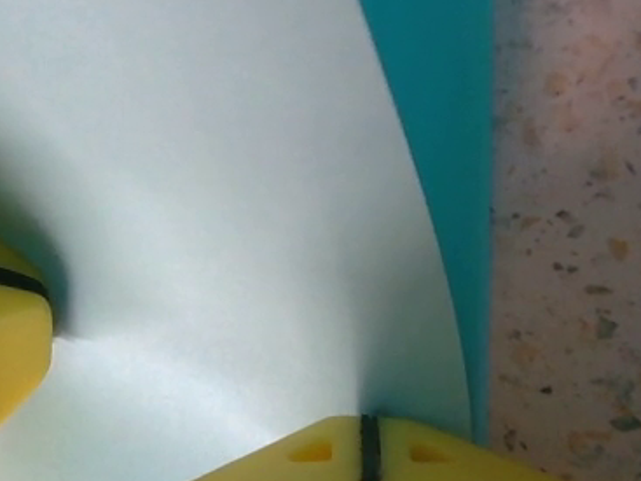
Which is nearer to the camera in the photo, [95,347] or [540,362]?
[540,362]

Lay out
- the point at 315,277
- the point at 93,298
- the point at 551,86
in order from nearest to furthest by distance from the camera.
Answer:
1. the point at 551,86
2. the point at 315,277
3. the point at 93,298

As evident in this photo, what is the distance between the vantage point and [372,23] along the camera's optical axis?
7.5 centimetres

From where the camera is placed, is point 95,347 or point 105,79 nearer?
point 105,79

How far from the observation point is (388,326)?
0.087m

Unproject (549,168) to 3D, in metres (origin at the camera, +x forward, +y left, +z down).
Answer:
(0.071, -0.024, -0.008)

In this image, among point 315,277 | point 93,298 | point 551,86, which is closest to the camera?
point 551,86

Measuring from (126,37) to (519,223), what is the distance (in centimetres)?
5.8

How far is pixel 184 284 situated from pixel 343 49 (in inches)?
1.75

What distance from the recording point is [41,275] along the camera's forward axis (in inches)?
4.70

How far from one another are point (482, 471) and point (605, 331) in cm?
2.0

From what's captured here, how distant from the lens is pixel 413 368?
8.8 cm

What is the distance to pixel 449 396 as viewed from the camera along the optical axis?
0.283ft

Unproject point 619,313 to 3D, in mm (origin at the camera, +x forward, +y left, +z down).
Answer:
(72, -32, 8)

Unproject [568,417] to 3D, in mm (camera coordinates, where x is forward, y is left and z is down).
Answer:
(79, -29, 21)

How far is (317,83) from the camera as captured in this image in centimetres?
8.1

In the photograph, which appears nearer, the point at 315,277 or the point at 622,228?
the point at 622,228

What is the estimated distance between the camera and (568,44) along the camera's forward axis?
0.217ft

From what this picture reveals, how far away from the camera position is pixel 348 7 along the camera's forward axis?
0.076 metres

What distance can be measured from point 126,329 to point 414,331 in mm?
52

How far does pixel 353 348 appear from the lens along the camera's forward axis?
0.092 meters

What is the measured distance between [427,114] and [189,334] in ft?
0.174

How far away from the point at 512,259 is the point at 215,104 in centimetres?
4.3
